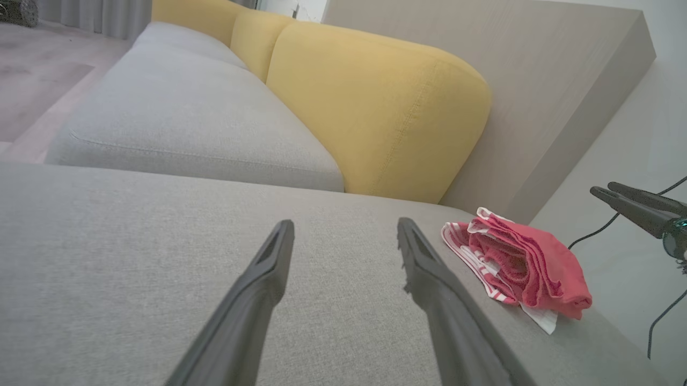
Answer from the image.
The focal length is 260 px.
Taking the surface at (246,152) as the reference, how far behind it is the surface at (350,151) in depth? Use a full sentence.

The distance from the camera to the surface at (350,151) exceeds that to the surface at (246,152) by 0.199 metres.

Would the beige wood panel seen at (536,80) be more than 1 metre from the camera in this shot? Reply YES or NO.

NO

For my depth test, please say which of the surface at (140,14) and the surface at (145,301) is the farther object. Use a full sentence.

From the camera's viewpoint, the farther of the surface at (140,14) and the surface at (145,301) is the surface at (140,14).

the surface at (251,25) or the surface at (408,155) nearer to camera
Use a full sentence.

Between the surface at (251,25) and the surface at (408,155), the one closer to the camera is the surface at (408,155).

